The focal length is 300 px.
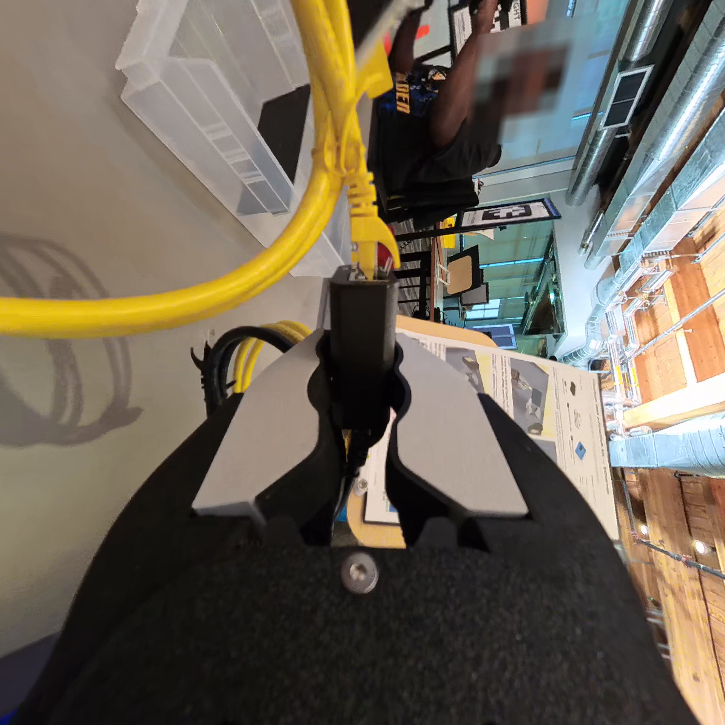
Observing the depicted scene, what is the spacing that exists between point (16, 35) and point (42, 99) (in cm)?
3.2

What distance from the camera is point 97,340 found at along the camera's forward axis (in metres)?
0.228

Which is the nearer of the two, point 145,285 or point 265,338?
point 265,338

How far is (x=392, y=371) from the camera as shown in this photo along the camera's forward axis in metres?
0.105

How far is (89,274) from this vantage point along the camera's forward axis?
0.732ft

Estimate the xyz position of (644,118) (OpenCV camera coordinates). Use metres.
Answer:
(3.573, -3.091, 3.851)

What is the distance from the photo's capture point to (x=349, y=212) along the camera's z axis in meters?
0.091

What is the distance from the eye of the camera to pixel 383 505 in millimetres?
403

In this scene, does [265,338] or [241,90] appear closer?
[265,338]

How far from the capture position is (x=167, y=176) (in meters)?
0.283

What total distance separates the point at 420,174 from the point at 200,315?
1419mm

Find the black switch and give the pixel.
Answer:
[363, 325]

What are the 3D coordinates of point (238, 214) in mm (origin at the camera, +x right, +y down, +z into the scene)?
(-145, -174, 358)

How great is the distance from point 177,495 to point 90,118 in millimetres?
310

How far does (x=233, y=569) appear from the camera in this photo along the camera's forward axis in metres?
0.049

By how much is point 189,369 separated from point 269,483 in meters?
0.282

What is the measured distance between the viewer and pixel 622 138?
14.768ft

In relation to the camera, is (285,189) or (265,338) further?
(285,189)
